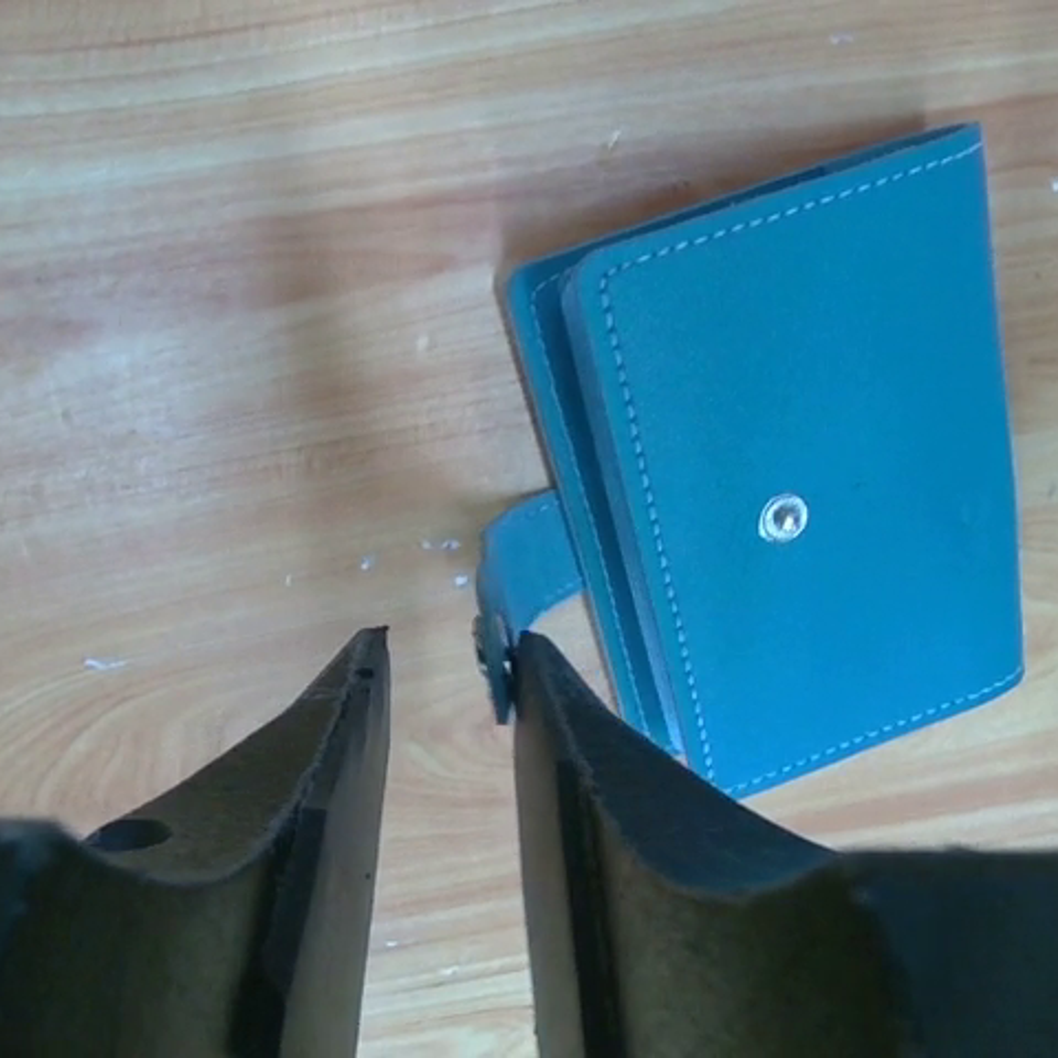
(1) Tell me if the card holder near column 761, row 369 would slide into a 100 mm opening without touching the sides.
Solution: Yep.
